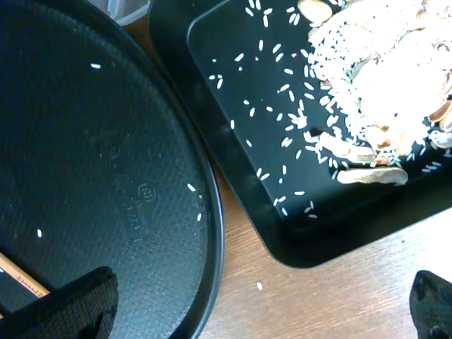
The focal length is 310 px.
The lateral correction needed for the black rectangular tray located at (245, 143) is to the left.
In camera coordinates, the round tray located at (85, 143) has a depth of 23.2 cm.
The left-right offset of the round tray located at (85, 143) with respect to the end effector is 13.5 cm left.
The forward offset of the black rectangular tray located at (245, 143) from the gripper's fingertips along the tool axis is 13.8 cm.
